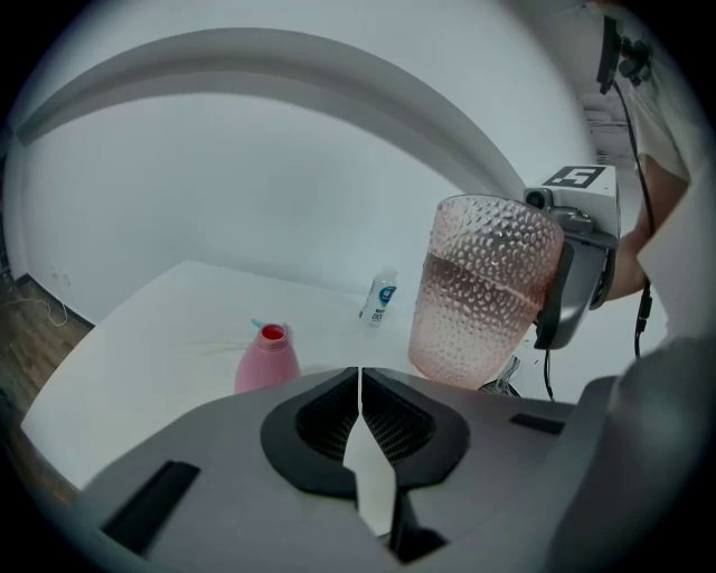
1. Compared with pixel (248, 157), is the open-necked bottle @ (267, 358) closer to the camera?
yes
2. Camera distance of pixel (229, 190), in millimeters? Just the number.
420
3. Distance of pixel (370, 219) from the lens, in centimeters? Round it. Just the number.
58
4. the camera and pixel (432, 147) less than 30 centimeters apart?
no
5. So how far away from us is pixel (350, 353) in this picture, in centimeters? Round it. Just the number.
36
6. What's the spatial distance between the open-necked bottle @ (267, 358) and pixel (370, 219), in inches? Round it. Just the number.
22
